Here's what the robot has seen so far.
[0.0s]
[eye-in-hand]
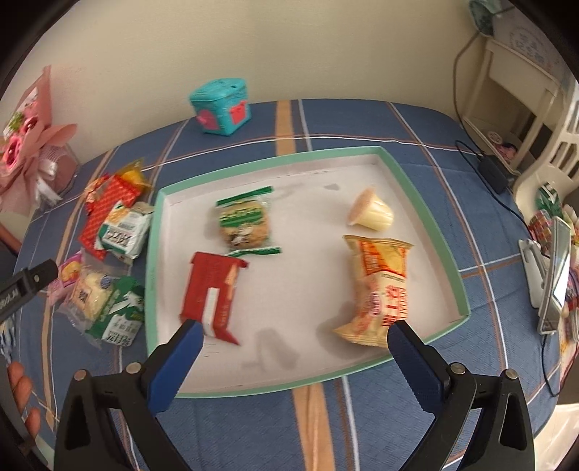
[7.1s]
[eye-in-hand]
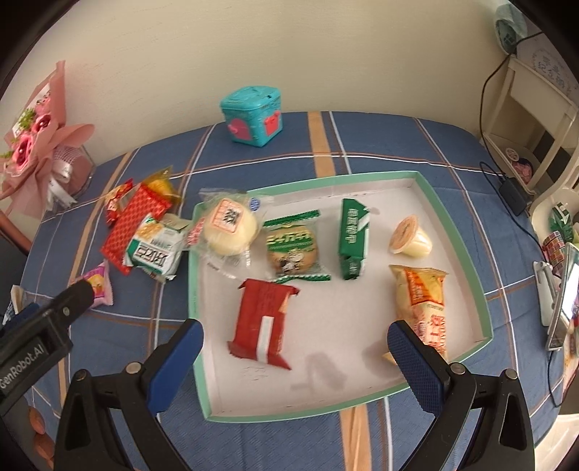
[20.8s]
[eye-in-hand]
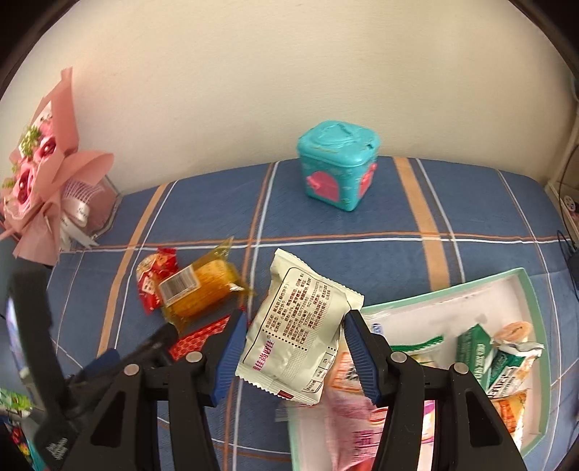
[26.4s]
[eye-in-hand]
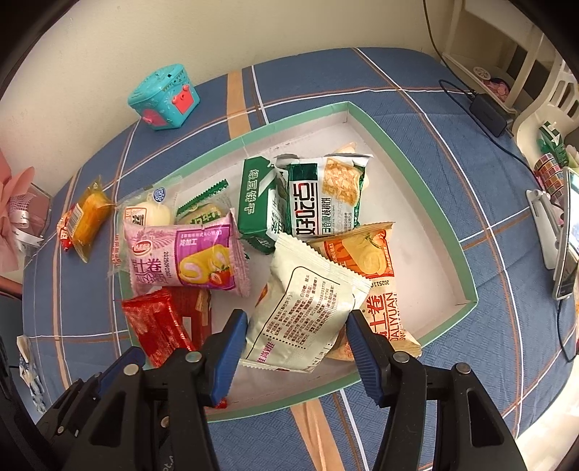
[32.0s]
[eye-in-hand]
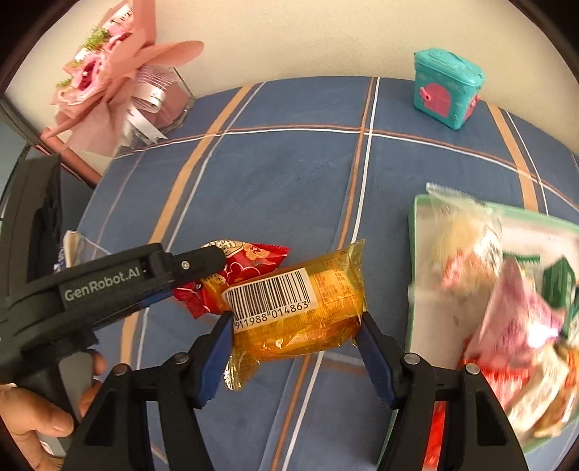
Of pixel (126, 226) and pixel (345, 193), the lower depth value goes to pixel (345, 193).
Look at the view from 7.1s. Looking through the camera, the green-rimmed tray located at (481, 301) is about 170 mm away.
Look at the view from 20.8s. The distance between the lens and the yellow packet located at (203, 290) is 198 mm.
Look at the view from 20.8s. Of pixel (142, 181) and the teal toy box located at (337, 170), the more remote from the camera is pixel (142, 181).
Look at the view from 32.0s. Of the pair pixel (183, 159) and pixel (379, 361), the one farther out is pixel (183, 159).
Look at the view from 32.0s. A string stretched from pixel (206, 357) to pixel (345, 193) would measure 174 mm.
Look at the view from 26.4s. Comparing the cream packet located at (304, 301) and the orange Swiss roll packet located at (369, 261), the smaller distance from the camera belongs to the cream packet.
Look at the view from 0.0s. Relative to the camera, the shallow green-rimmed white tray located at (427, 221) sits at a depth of 204 mm.
